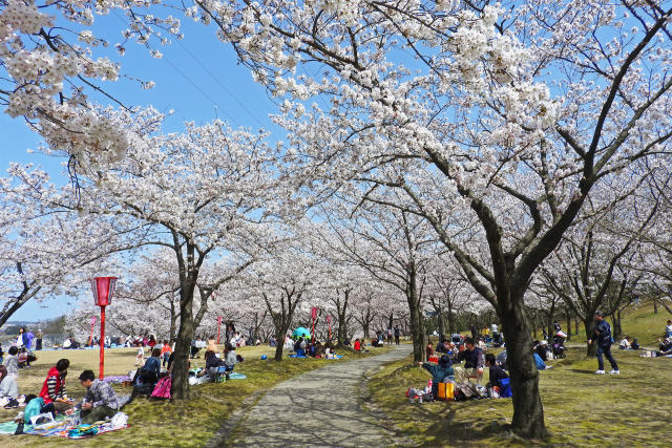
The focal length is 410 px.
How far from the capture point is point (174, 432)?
7367 millimetres

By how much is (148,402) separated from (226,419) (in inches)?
76.7

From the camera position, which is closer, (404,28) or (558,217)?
(404,28)

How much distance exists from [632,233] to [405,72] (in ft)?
19.7

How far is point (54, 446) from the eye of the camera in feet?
21.2

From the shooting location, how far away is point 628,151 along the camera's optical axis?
9.07 m

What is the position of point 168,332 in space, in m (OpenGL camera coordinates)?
(-19.53, -12.61, -47.78)

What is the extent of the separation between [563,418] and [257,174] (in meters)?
8.68

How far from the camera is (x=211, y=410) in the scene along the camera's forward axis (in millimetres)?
9023

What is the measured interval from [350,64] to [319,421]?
6.63 meters

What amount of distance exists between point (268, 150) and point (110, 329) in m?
48.8

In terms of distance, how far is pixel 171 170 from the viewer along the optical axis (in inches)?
440

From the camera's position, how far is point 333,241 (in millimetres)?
18406

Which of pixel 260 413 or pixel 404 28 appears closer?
pixel 404 28

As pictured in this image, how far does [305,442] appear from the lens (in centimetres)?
668

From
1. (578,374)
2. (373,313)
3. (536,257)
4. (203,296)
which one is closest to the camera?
(536,257)

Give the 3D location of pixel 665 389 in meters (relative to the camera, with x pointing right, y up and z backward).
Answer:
(7.79, -3.93, -9.70)

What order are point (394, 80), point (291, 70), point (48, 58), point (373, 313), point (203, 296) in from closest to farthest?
point (48, 58), point (291, 70), point (394, 80), point (203, 296), point (373, 313)

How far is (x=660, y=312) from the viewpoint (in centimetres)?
3659

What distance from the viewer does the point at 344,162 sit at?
877cm

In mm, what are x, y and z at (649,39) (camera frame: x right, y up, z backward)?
(3597, 2121, -4703)

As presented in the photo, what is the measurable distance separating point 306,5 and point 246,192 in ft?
21.2

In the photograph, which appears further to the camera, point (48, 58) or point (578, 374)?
point (578, 374)
